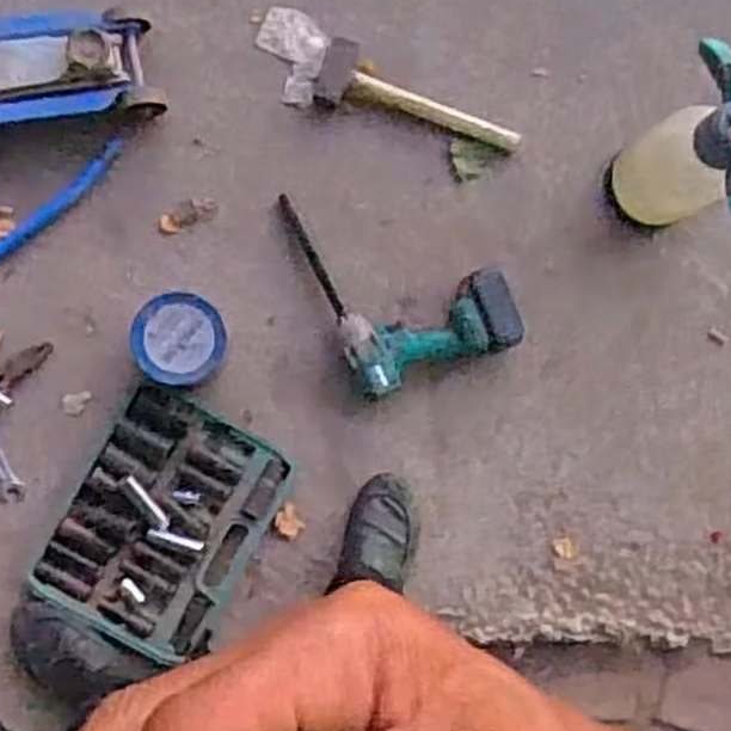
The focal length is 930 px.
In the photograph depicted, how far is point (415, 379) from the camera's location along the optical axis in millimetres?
1304

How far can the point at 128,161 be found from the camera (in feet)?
4.144

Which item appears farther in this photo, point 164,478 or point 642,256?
point 642,256

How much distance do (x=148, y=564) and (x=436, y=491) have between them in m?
0.401

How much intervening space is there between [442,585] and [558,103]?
27.90 inches

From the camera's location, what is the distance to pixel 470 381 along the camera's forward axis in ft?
4.318

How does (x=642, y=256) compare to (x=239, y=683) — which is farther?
(x=642, y=256)

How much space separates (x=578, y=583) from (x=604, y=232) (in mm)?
502

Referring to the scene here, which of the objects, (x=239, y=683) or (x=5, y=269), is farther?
(x=5, y=269)

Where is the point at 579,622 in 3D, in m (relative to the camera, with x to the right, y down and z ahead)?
(0.299, 0.359, 1.292)

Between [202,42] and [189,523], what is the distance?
0.663m

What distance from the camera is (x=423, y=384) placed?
130.5 centimetres

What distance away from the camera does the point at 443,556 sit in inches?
50.38

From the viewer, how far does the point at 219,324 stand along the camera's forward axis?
47.35 inches

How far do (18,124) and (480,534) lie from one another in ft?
2.727

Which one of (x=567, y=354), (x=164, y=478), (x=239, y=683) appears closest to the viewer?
(x=239, y=683)

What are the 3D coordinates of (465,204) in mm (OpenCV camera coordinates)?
(143, -230, 1335)

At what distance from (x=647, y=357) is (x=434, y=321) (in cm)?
32.0

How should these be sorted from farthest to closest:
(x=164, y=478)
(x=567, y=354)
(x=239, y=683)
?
(x=567, y=354) → (x=164, y=478) → (x=239, y=683)

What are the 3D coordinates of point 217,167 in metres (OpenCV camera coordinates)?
(-0.204, -0.273, 1.286)

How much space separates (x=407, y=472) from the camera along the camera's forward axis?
128.7cm

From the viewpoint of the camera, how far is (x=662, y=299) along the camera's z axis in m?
1.353

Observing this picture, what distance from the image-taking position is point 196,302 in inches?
47.40
